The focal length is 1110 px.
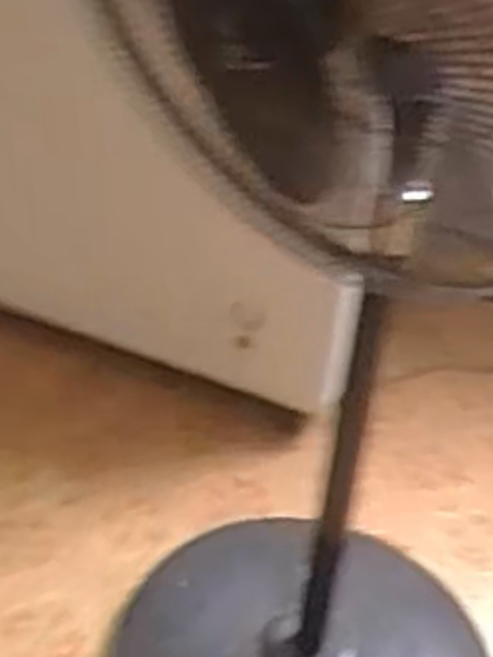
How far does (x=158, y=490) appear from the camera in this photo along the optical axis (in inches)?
57.69

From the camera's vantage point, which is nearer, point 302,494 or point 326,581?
point 326,581

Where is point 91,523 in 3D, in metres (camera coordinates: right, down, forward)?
(-0.190, 0.238, 1.417)

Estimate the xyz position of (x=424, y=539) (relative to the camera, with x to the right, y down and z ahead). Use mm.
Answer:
(228, 267, 1452)

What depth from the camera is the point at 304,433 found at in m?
1.542

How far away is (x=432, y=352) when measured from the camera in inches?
69.63

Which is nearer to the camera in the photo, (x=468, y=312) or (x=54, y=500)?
(x=54, y=500)

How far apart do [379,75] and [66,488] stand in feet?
2.665

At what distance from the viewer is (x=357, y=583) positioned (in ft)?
4.390

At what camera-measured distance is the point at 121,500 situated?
1.443 metres

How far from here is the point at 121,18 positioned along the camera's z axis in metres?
0.885

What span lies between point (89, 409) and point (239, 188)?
0.765m

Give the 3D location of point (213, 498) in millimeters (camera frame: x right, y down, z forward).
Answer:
(-40, 213, 1450)

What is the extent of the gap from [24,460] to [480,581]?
598mm

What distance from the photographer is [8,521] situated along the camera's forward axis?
140.6 cm

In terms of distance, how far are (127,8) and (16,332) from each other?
0.893 meters

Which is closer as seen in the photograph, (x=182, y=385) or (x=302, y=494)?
(x=302, y=494)

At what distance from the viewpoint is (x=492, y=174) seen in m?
0.801

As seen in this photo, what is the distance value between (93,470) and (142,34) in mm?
740

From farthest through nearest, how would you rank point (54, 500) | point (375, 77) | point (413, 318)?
point (413, 318) > point (54, 500) > point (375, 77)

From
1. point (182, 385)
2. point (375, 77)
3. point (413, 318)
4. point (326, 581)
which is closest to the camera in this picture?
point (375, 77)

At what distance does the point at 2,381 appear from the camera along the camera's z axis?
5.471ft

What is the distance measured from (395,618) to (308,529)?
14.7cm
